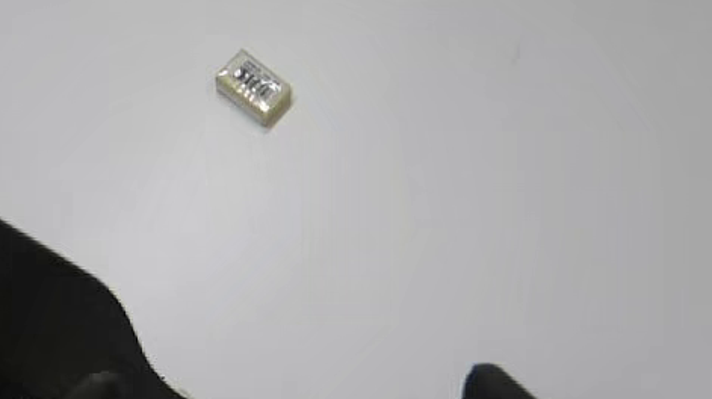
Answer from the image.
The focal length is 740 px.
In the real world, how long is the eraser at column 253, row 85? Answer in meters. 0.035m
